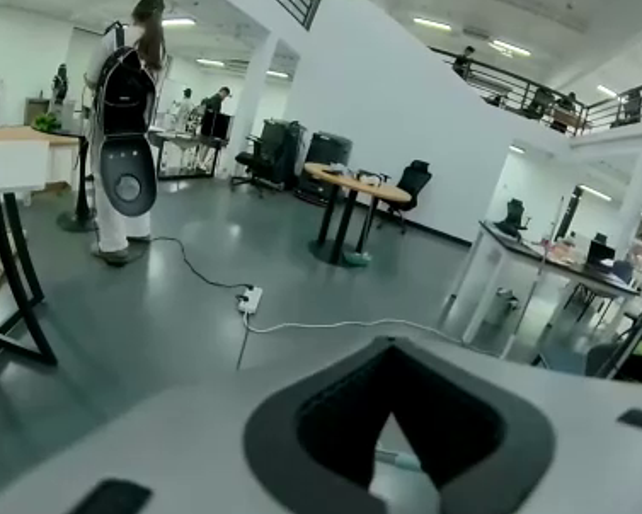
How far into the scene is the point at (273,235), counting from the camera? Use m. Just the number.
2.54
Along the viewing direction, how far away is the point at (220,11)? Use m. Just the number.
2.69
Relative to the camera, is the point at (424,131) farther off than the point at (368,177)?
yes
